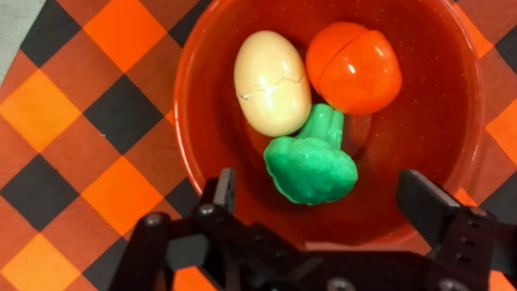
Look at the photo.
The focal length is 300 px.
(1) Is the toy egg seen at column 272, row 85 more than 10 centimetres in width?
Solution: no
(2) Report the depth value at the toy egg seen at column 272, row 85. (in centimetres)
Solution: 16.7 centimetres
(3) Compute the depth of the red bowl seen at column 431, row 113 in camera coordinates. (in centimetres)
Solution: 17.4 centimetres
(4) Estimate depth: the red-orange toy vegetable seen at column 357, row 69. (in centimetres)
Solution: 15.7 centimetres
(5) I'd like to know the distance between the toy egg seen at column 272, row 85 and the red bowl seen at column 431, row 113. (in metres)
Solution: 0.095 metres
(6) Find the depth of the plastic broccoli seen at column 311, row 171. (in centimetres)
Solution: 16.6 centimetres
